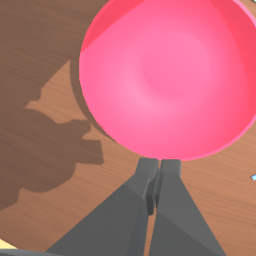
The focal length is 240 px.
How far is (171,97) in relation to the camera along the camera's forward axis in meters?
0.234

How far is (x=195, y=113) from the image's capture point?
22.9 cm

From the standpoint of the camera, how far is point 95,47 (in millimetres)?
198

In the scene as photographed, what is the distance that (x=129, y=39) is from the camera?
211mm

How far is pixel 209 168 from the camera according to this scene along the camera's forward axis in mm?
268

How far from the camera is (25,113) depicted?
292 mm

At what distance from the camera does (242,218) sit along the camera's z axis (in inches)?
11.72

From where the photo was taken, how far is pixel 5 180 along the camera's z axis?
0.370 metres

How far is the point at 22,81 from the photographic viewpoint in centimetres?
27.1
